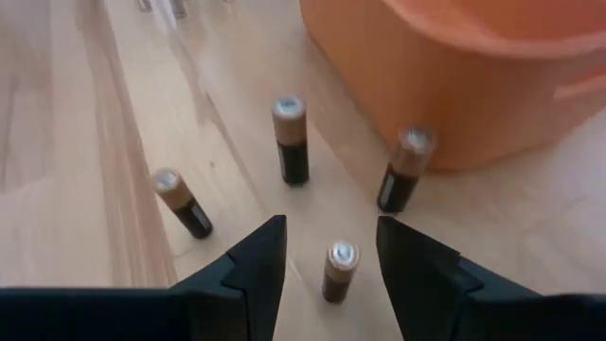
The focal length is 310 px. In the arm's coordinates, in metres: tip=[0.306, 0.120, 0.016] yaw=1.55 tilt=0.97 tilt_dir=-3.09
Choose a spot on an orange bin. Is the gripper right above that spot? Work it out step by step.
Orange bin: at (480, 69)
Spot straight below the gripper: (336, 253)
Error right in the image: about 0.046 m
Error up in the image: about 0.032 m
Image right, in the arm's axes = (cos(yaw), sin(yaw)) = (cos(1.55), sin(1.55)) = (0.021, 1.000)
Image up, in the arm's axes = (-sin(yaw), cos(yaw)) = (-1.000, 0.021)
Move = error right * image right + error up * image up = 0.046 * (0.021, 1.000) + 0.032 * (-1.000, 0.021) = (-0.031, 0.047) m
New position = tip + move = (0.306, 0.120) + (-0.031, 0.047) = (0.275, 0.167) m
Length of the move = sqrt((-0.031)^2 + 0.047^2) = 0.056 m
Lined up (within 0.02 m)? 0.056 >= 0.02, so no
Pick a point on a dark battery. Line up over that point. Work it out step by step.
Dark battery: at (415, 147)
Spot straight below the gripper: (336, 253)
Error right in the image: about 0.029 m
Error up in the image: about 0.022 m
Image right, in the arm's axes = (cos(yaw), sin(yaw)) = (cos(1.55), sin(1.55)) = (0.021, 1.000)
Image up, in the arm's axes = (-sin(yaw), cos(yaw)) = (-1.000, 0.021)
Move = error right * image right + error up * image up = 0.029 * (0.021, 1.000) + 0.022 * (-1.000, 0.021) = (-0.021, 0.029) m
New position = tip + move = (0.306, 0.120) + (-0.021, 0.029) = (0.285, 0.149) m
Length of the move = sqrt((-0.021)^2 + 0.029^2) = 0.036 m
Already lined up (within 0.02 m)? 0.036 >= 0.02, so no
